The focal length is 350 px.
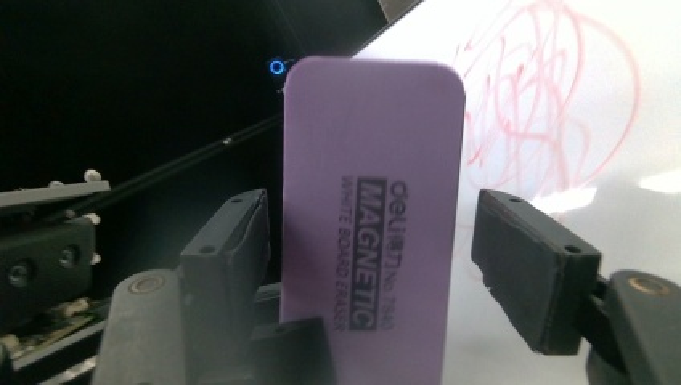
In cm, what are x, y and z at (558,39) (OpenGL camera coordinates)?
(10.6, 7.4, -16.8)

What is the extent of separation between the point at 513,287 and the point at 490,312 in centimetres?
10.1

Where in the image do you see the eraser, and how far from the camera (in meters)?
[373, 223], 0.090 meters

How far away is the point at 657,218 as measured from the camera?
0.406 ft

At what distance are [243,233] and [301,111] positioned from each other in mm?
34

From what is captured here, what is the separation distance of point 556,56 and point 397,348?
15.9 cm

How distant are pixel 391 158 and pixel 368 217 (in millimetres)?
16

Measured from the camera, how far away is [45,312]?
13.9cm

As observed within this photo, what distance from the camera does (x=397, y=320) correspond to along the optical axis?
0.302 ft

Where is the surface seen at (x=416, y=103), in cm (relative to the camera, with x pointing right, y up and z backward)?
(2.0, 2.3, -9.0)

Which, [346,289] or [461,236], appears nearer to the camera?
[346,289]

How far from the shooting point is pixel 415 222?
3.58 inches

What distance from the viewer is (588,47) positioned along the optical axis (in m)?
0.16

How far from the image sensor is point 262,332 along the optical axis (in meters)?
0.08

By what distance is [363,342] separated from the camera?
91 mm

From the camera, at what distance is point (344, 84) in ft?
0.29

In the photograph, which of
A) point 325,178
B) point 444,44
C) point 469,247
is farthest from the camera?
point 444,44

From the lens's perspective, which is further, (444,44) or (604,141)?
(444,44)
